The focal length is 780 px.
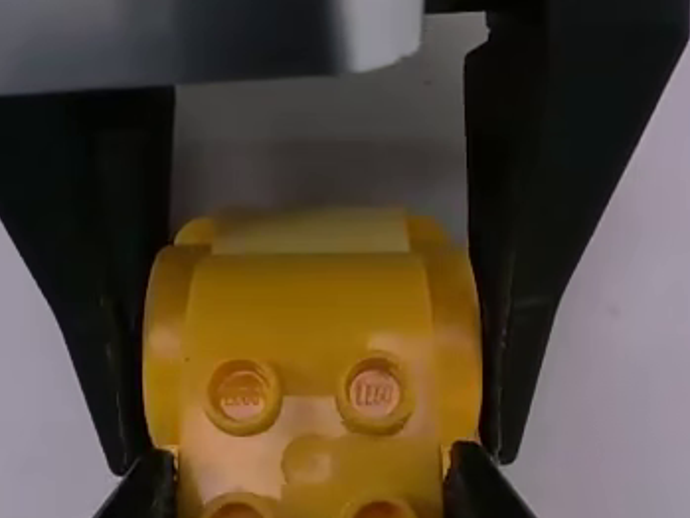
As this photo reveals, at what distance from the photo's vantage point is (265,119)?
169 millimetres

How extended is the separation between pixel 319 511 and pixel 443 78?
0.365 feet

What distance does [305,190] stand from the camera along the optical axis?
16.4cm

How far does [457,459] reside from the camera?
0.294ft

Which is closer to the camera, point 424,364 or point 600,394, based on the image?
point 424,364

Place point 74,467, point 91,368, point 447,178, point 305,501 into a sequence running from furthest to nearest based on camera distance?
point 447,178, point 74,467, point 91,368, point 305,501

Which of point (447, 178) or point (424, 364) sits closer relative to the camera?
point (424, 364)

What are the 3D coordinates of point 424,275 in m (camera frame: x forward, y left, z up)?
(0.104, -0.010, -0.002)

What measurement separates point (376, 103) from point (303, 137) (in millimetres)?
18

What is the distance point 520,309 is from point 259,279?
0.131 feet

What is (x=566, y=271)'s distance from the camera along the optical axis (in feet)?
0.374

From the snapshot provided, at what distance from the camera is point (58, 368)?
0.151 m

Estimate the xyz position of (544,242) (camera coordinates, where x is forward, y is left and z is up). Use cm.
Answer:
(11.1, -2.8, 0.3)

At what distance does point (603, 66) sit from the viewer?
0.097 metres

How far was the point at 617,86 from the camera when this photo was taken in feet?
0.324

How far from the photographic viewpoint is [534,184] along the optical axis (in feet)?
0.348

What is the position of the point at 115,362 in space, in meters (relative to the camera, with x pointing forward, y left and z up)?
(0.122, 0.036, -0.016)

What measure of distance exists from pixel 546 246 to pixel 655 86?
26 mm

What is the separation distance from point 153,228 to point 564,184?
7.1cm

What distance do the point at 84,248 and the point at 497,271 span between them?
61 millimetres

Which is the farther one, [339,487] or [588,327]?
[588,327]

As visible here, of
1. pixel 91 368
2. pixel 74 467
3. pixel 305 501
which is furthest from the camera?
pixel 74 467

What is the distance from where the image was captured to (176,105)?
16.9cm
